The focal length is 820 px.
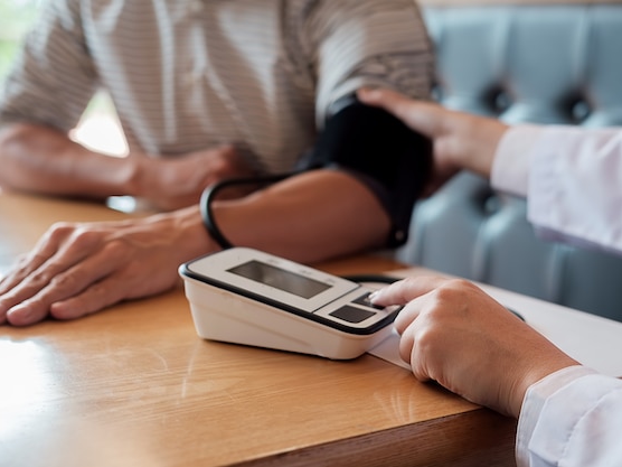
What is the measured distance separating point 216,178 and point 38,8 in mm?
454

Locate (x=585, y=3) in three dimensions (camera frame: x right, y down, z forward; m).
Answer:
(0.37, -0.31, 1.11)

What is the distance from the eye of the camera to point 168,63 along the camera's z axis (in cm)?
118

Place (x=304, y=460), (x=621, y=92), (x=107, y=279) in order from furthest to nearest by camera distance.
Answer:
1. (x=621, y=92)
2. (x=107, y=279)
3. (x=304, y=460)

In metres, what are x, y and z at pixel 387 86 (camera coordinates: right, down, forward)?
(0.10, -0.18, 1.03)

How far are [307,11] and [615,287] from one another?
0.55m

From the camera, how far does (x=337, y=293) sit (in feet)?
2.09

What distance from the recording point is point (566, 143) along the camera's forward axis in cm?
86

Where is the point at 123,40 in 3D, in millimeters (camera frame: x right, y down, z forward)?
(-272, -279, 1193)

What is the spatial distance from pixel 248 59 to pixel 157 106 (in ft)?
0.56

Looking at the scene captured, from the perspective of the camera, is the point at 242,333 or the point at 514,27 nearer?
the point at 242,333

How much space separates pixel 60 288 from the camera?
691 mm

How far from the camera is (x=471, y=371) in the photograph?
52 cm

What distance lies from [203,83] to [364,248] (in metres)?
0.37

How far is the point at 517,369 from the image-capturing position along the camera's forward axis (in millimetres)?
513

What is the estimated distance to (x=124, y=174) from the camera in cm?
113

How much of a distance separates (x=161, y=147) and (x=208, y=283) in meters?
0.64

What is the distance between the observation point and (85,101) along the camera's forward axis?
1.31 metres

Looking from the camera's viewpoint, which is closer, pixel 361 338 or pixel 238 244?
pixel 361 338

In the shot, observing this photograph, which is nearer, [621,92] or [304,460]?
[304,460]

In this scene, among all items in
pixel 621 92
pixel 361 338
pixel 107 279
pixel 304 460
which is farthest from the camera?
pixel 621 92

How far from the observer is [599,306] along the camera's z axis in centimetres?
112

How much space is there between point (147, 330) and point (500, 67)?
0.78 meters
